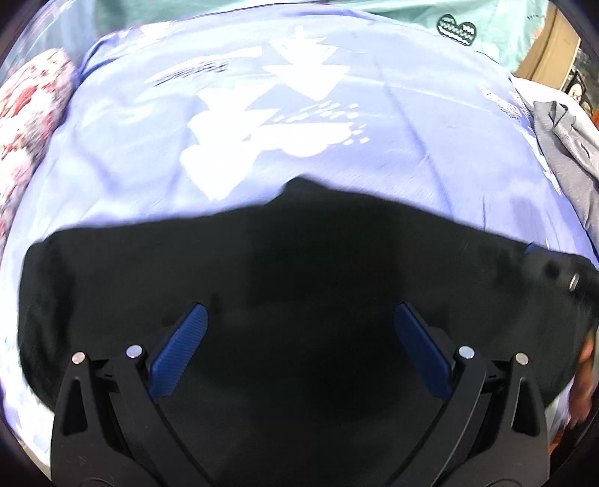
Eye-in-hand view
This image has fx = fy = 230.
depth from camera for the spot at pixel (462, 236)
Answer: 15.0 cm
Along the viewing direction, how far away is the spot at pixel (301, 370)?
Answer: 11.4 cm
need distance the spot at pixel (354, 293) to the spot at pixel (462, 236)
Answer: 10.5 cm
